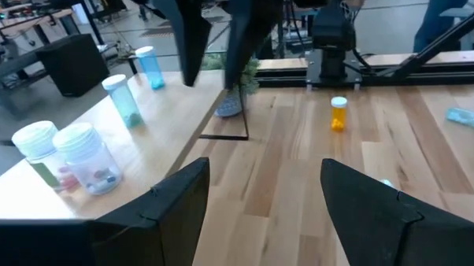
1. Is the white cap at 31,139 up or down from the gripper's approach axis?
Down
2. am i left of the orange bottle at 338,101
Yes
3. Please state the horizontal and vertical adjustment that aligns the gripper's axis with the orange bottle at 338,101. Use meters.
0.151 meters right and 0.056 meters down
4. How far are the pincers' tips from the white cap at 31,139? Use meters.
0.223 meters
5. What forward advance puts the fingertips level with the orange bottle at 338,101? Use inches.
13.6 inches
